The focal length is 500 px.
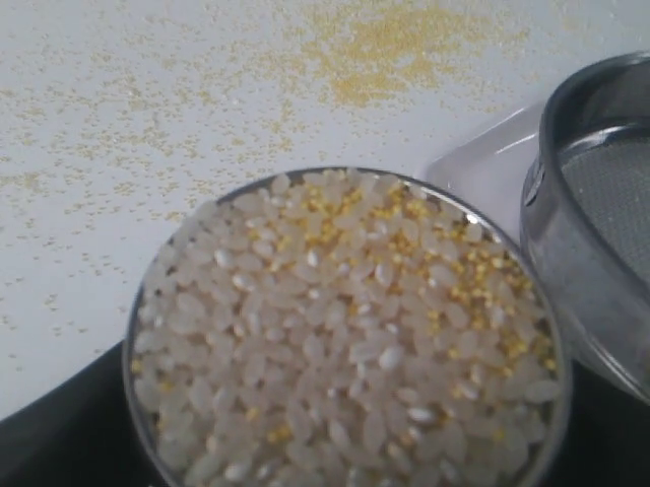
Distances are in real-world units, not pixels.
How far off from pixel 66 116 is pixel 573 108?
0.908 ft

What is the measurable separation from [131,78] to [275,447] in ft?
1.021

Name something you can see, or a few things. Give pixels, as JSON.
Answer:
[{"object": "grains", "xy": [345, 335]}]

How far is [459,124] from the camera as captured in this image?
11.55 inches

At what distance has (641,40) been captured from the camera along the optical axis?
362 mm

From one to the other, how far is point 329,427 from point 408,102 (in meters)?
0.267

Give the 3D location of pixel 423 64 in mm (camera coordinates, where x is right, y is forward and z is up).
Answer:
(66, 336, 105)

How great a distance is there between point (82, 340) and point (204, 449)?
0.158 meters

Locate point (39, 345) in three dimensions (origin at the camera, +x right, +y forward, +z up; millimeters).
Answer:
(-112, 198, -49)

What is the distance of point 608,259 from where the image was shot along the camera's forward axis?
15.0 cm

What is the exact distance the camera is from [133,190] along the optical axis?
10.13 inches

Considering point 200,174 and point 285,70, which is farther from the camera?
point 285,70

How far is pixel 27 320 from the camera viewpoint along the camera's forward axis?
0.206 meters

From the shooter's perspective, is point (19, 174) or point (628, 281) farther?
point (19, 174)

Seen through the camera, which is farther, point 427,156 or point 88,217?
point 427,156

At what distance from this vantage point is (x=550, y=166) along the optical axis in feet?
0.588

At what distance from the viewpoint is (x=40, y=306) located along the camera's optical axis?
0.210 meters

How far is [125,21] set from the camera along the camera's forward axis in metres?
0.376
